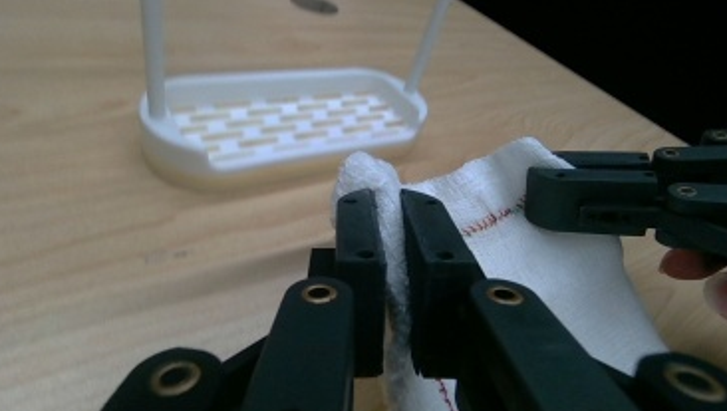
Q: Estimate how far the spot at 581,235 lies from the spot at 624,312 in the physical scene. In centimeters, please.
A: 3.1cm.
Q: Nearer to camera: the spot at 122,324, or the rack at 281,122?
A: The spot at 122,324.
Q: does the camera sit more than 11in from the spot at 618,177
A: No.
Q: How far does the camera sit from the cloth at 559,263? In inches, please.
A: 6.4in.
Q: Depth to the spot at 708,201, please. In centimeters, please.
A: 13.6cm.
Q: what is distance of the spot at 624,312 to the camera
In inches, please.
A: 6.3in.
